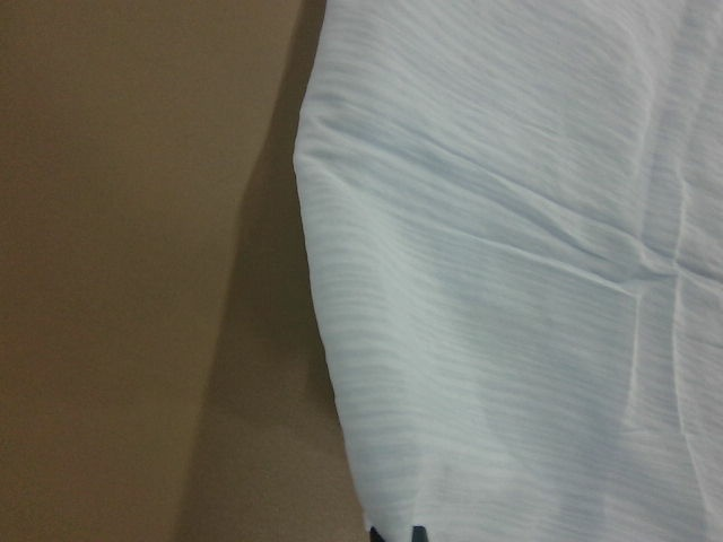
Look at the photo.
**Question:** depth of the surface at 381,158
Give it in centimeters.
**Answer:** 20.3

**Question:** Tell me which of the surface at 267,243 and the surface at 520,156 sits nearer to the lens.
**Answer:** surface at 267,243

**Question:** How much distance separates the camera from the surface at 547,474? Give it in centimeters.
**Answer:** 23.4

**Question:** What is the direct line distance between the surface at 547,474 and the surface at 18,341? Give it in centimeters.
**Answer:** 21.5

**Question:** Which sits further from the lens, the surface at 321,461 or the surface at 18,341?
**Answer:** surface at 321,461

